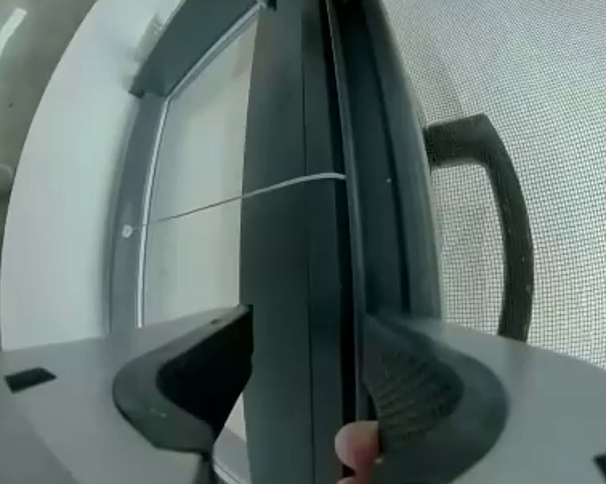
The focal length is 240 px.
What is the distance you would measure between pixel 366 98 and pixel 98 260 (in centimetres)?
73.5

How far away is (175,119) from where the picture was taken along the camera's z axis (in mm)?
570

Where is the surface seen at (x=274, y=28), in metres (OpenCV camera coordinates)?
(-0.020, -0.145, 0.125)

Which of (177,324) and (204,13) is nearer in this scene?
(177,324)

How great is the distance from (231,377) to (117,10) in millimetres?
1125

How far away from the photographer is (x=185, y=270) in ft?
1.589

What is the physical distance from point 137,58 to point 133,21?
0.572 feet

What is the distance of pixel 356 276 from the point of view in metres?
0.103

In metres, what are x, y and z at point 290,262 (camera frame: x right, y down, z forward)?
(-0.006, 0.010, 0.117)

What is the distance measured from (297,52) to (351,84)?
4.3 centimetres

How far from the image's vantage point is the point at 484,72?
12.2cm

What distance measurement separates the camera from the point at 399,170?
9.5cm

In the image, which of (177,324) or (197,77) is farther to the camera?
(197,77)

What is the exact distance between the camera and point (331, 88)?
4.02 inches

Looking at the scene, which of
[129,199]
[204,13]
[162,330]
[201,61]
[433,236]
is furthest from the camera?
[129,199]

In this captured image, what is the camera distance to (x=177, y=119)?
1.848ft

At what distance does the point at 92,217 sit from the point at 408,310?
0.751 metres

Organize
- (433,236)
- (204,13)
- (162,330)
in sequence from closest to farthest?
1. (162,330)
2. (433,236)
3. (204,13)

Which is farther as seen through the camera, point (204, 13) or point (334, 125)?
point (204, 13)

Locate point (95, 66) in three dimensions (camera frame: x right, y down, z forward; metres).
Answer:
(-0.658, -0.505, 0.485)

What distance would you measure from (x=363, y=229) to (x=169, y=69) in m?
0.727

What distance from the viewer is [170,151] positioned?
56.0cm

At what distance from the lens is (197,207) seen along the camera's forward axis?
0.466 metres
